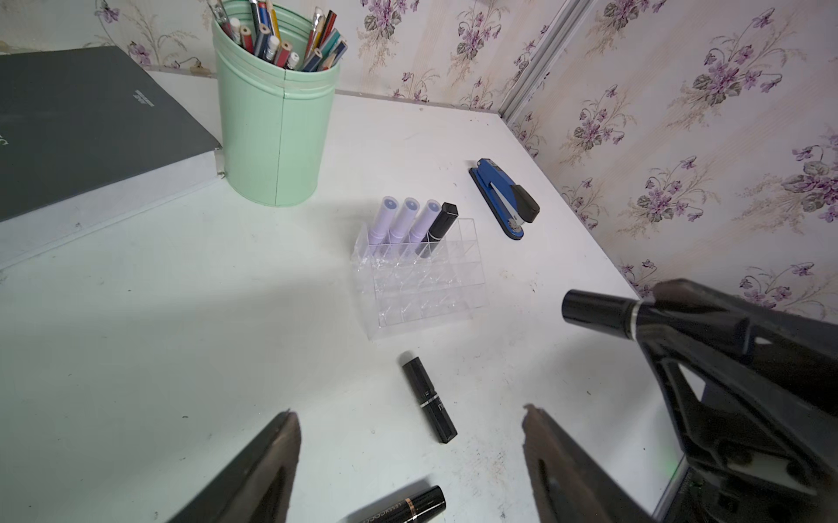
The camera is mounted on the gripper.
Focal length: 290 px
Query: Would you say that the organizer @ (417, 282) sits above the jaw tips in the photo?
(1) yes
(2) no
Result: 1
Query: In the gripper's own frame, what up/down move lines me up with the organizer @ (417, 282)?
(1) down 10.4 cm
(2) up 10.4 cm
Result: 1
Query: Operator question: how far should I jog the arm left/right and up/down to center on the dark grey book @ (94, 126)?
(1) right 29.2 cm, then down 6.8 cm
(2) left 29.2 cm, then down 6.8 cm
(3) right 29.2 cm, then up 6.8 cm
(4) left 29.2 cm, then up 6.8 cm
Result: 4
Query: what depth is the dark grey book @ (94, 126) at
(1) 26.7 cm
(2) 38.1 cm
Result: 1
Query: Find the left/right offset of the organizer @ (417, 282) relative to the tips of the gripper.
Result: Right 0.5 cm
